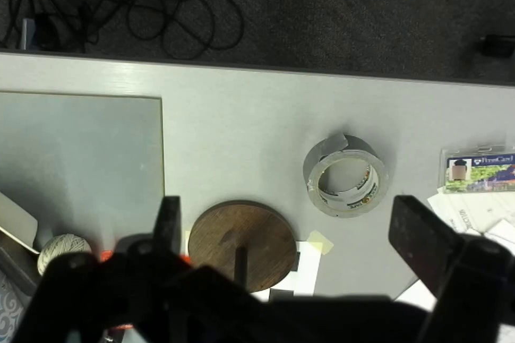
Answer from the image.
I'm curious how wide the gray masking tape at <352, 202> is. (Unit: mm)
98
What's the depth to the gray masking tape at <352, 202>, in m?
0.533
